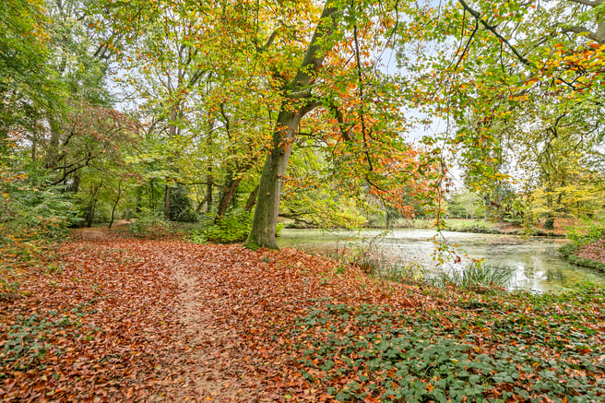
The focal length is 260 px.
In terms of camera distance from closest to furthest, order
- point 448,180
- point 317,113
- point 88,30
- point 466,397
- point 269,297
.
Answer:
point 466,397 < point 448,180 < point 269,297 < point 317,113 < point 88,30

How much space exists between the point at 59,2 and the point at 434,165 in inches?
856

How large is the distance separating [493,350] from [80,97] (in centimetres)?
1685

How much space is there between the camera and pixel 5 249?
465 centimetres

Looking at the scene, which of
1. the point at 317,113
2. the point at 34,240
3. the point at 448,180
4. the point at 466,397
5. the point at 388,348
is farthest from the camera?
the point at 317,113

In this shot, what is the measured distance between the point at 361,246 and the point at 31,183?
12.1 m

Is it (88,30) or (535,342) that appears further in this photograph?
(88,30)

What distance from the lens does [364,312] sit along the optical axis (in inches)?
173

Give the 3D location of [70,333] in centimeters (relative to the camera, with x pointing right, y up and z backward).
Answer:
(-337, -192, -379)

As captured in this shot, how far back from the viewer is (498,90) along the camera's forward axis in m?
3.74

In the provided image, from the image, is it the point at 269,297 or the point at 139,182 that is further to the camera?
the point at 139,182

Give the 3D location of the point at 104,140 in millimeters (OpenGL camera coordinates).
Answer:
(-8272, 2530, -11075)

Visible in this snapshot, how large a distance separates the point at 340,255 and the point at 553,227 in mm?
20719

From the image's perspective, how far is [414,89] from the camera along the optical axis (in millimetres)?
4788

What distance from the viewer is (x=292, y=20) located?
817cm

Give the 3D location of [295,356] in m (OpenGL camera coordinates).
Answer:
(-0.09, -2.12, -3.47)

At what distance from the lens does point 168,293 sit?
5628 millimetres

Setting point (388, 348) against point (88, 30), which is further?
point (88, 30)

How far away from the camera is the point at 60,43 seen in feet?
43.6

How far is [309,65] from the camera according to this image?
696 cm

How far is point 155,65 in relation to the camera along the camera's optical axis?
763 cm

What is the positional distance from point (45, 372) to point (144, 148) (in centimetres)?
1222

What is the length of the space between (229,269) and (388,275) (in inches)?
183
